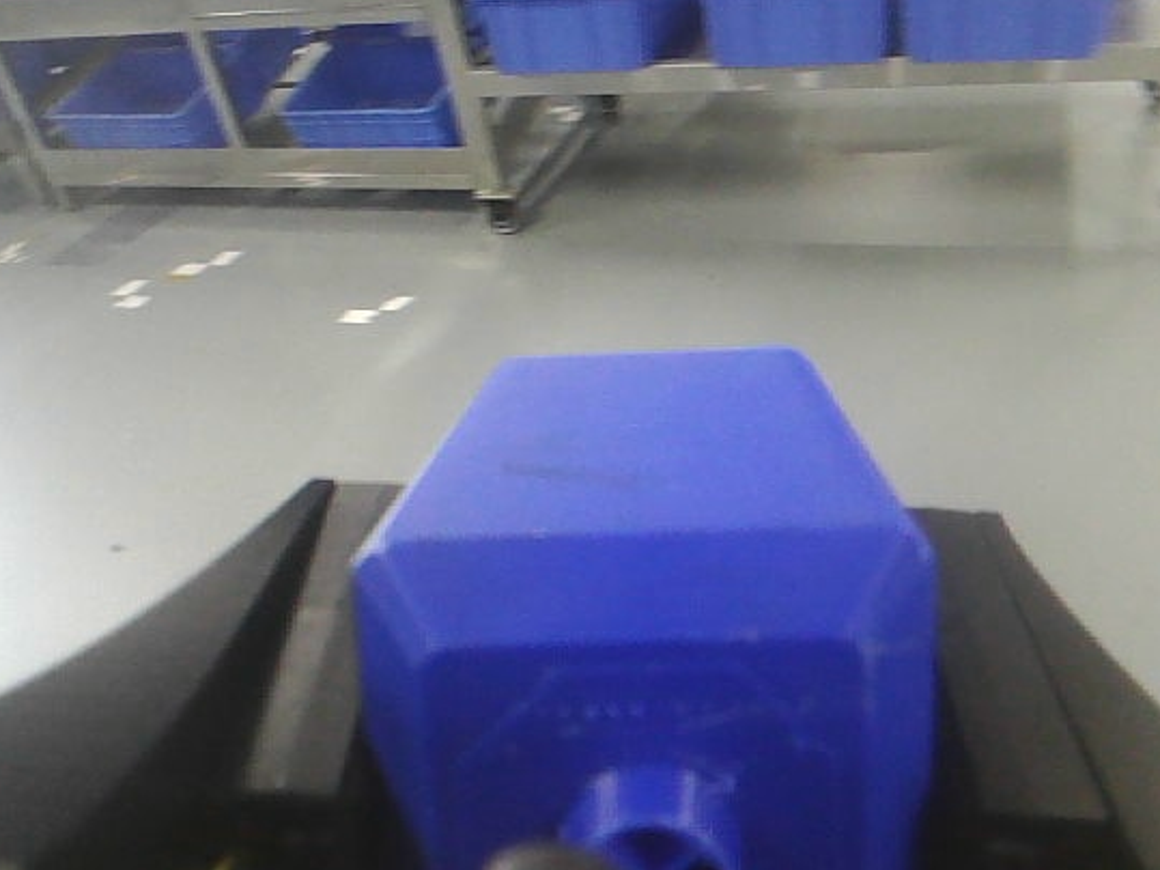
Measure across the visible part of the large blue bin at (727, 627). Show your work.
True size ≈ 4.7 cm
Opposite edges: (358, 627), (932, 627)
Size in the image = 932 − 358 = 574 px
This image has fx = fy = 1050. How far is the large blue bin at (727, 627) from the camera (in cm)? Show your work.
Depth = focal length × true size / size in the image = 1050 × 4.7 / 574 = 8.6 cm
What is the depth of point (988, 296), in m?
1.902
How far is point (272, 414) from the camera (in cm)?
193.7
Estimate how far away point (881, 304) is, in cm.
193.2
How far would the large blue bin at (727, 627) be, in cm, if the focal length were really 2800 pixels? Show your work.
Depth = focal length × true size / size in the image = 2800 × 4.7 / 574 = 22.9 cm
